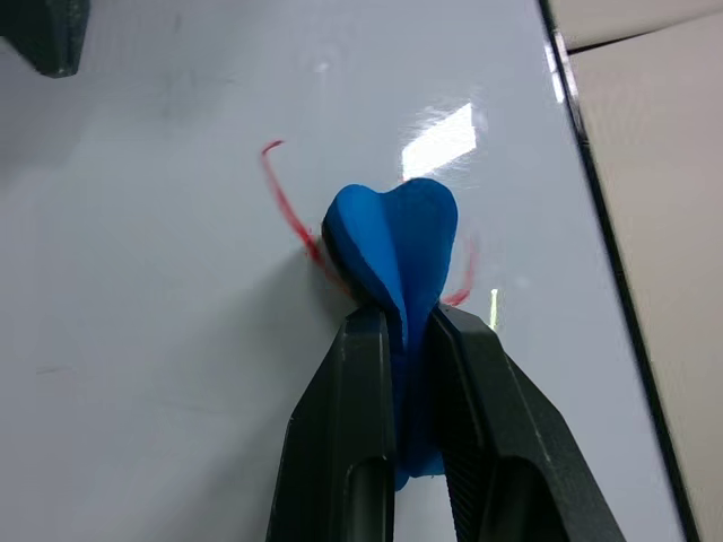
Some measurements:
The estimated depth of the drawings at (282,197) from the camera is 116 mm.
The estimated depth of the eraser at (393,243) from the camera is 99 mm.
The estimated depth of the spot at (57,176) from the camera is 111 mm.
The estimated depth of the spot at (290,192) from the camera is 117 mm.
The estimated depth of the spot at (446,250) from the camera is 98 mm.
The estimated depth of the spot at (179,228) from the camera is 110 mm.
